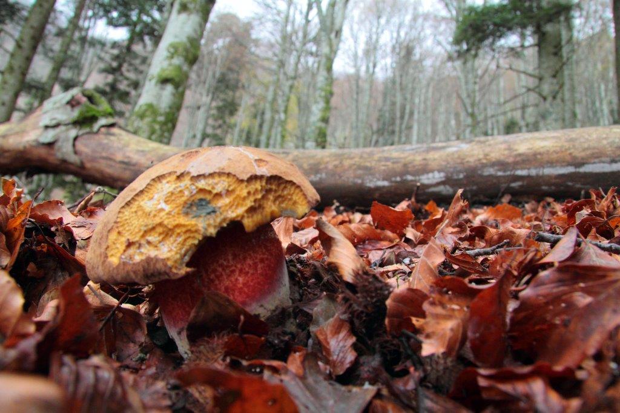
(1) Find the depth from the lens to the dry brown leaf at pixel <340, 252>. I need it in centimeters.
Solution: 25.6
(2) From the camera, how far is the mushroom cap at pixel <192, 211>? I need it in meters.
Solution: 0.211
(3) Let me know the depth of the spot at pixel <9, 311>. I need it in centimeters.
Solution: 17.8
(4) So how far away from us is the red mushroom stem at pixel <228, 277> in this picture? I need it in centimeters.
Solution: 24.2
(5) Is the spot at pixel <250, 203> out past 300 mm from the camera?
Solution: nope
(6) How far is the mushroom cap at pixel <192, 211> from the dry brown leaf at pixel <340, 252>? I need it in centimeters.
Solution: 9.5
